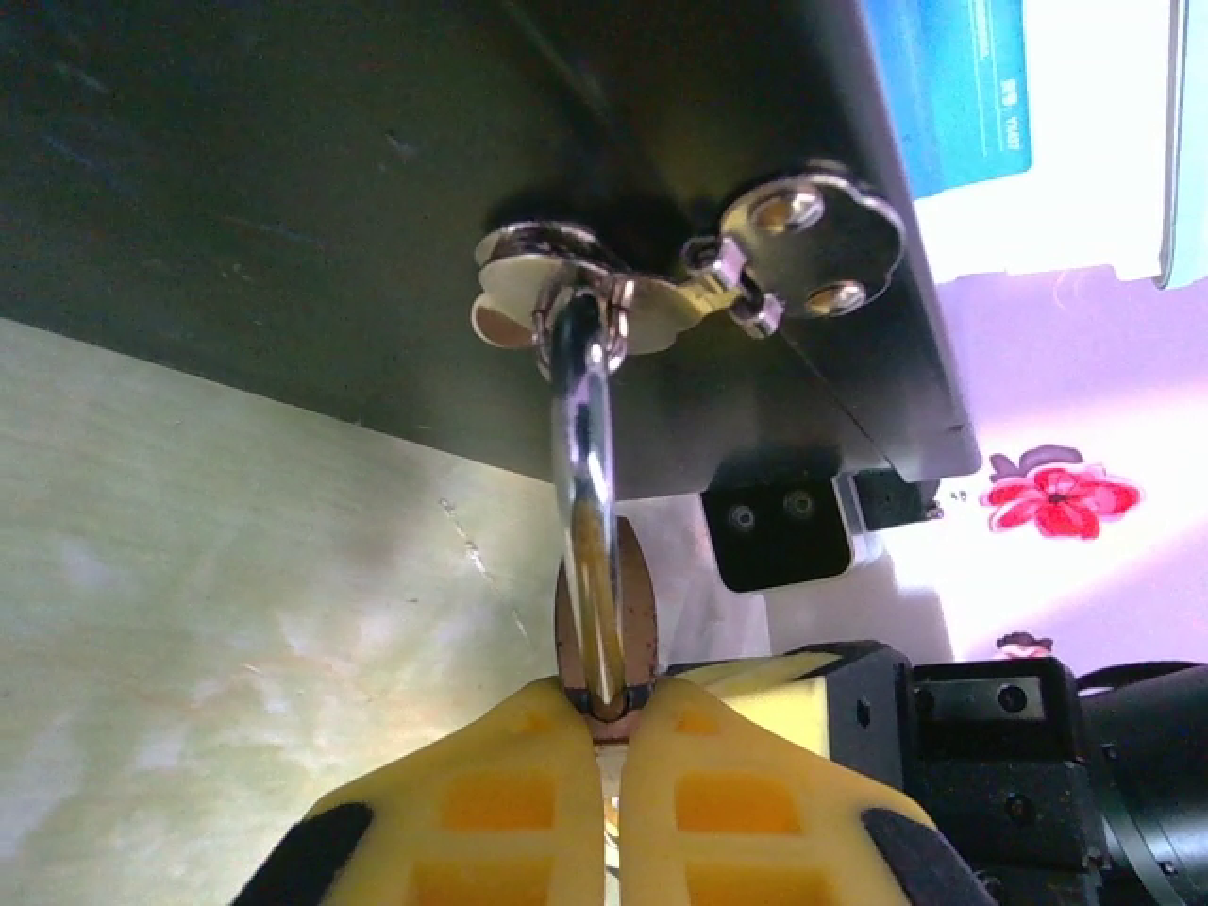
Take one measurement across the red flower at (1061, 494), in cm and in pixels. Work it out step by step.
Physical span ≈ 6.0 cm
Edge pixels: (1059, 535), (1063, 467)
Span in the image = √((1063 − 1059)² + (535 − 467)²) = 68 px
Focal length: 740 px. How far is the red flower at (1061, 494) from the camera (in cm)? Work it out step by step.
Depth = focal length × physical span / span in the image = 740 × 6.0 / 68 = 65.3 cm
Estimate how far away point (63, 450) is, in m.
0.08
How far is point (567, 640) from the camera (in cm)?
8.8
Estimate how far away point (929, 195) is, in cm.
34.4
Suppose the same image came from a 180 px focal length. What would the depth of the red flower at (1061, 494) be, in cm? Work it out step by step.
Depth = focal length × physical span / span in the image = 180 × 6.0 / 68 = 15.9 cm
